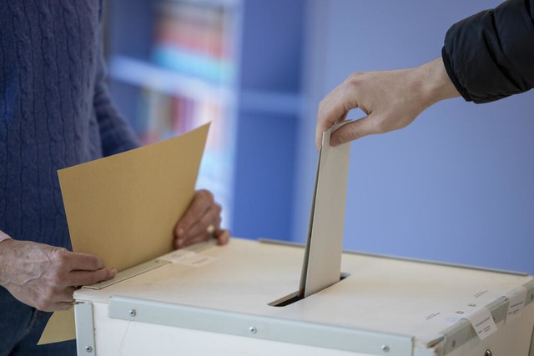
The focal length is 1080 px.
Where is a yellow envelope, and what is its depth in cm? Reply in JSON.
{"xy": [128, 206], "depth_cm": 129.6}
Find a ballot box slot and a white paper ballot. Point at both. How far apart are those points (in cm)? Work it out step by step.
Ballot box slot: pixel (297, 295), depth ~ 122.9 cm
White paper ballot: pixel (325, 218), depth ~ 125.0 cm
Difference across the image ~ 9.2 cm
Depth difference = 125.0 - 122.9 = 2.1 cm
Total distance = sqrt(difference across the image**2 + depth difference**2) = sqrt(9.2**2 + 2.1**2) = 9.4 cm
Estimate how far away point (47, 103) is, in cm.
136.7
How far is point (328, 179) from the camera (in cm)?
124.2
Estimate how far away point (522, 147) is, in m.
1.824
